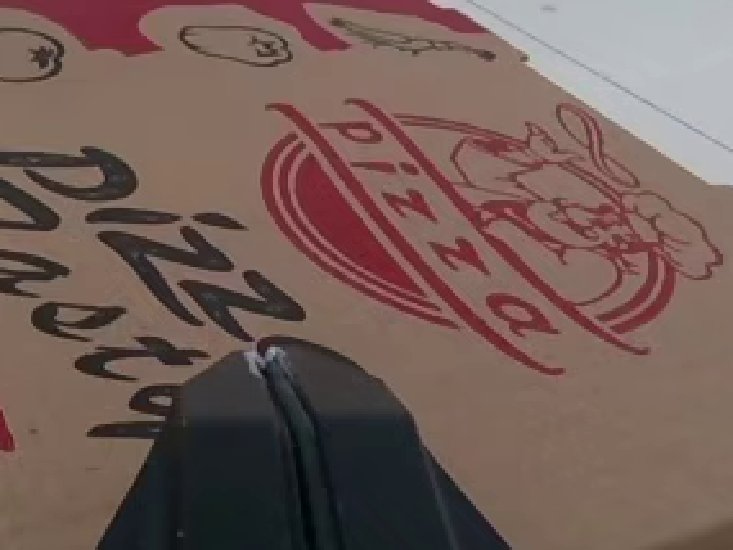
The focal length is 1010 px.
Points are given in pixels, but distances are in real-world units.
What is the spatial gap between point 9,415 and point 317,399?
4.4 cm

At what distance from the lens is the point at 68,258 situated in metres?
0.134

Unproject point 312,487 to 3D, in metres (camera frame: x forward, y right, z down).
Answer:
(0.071, -0.004, 0.015)

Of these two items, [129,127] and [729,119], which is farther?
[729,119]

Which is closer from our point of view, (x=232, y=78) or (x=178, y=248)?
(x=178, y=248)

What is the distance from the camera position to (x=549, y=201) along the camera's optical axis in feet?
0.592

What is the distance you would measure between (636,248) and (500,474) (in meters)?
0.067

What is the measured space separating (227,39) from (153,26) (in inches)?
0.63

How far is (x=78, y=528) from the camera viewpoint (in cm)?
9.7

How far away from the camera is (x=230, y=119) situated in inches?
7.13

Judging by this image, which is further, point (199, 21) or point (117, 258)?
point (199, 21)

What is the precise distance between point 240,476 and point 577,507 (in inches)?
2.28

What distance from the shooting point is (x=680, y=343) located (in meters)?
0.153

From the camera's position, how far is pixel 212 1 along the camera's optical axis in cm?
22.7

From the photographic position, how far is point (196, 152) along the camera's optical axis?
167mm

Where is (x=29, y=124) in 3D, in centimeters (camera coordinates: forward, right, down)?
(16.3, -5.6, -2.5)

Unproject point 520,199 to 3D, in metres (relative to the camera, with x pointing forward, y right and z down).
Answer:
(0.179, 0.025, -0.013)

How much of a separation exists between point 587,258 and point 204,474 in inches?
4.22

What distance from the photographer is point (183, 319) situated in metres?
0.130

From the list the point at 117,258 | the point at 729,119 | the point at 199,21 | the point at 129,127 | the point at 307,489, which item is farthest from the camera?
the point at 729,119

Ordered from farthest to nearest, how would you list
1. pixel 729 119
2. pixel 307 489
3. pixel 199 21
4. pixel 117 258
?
pixel 729 119 > pixel 199 21 > pixel 117 258 > pixel 307 489

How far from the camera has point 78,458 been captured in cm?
10.5

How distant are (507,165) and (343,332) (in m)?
0.066
